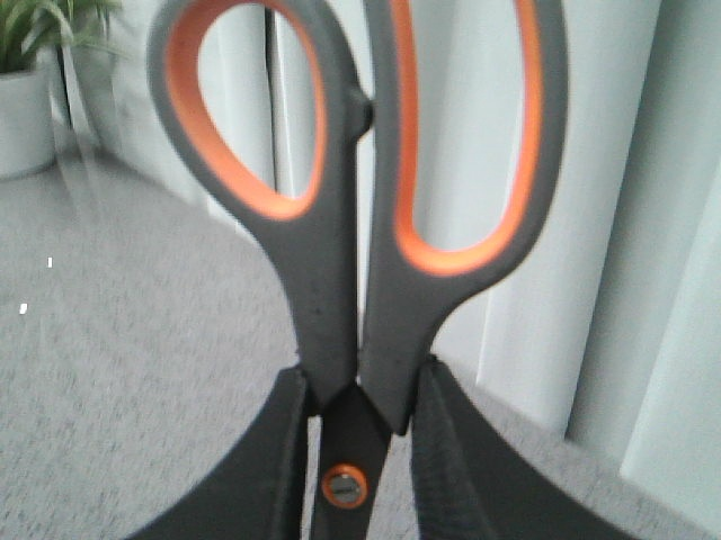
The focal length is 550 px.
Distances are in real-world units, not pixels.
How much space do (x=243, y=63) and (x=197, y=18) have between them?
0.493 m

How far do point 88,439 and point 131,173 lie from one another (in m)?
0.523

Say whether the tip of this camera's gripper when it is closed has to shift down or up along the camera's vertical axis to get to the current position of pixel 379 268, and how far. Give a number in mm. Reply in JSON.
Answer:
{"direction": "up", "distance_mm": 30}

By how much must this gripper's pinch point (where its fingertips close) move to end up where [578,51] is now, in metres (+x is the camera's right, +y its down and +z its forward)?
(0.113, -0.142, 0.179)

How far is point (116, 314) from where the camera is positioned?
1.637 ft

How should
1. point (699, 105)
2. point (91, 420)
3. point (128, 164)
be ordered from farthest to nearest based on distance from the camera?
1. point (128, 164)
2. point (91, 420)
3. point (699, 105)

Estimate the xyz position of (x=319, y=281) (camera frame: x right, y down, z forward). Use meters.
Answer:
(-0.008, 0.004, 0.096)

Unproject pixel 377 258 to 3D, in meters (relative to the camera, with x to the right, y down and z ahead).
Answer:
(0.002, 0.000, 0.094)

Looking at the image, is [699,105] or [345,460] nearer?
[345,460]

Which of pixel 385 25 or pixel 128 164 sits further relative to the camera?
pixel 128 164

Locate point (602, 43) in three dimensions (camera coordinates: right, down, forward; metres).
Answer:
(0.125, -0.113, 0.292)

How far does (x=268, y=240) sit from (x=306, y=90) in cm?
43.5

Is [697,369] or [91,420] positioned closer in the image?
[697,369]

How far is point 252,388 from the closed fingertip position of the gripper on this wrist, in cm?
32.4

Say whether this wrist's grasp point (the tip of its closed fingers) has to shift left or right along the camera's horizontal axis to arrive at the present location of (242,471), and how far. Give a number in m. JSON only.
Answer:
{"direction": "left", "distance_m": 0.017}

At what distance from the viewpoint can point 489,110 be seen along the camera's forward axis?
374 mm

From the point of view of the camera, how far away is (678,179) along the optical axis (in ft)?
0.986

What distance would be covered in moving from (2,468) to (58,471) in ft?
0.114

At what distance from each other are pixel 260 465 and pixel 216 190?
4.6cm

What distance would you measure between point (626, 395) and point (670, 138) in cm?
16.1

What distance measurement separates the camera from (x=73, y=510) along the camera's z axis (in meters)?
0.324

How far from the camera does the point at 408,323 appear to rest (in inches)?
3.80

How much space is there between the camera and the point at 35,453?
358mm

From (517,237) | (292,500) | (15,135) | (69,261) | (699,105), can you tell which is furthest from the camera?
(15,135)

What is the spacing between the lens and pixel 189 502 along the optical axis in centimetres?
6.8

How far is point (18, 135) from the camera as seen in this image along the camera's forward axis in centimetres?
75.9

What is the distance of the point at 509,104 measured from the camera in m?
0.352
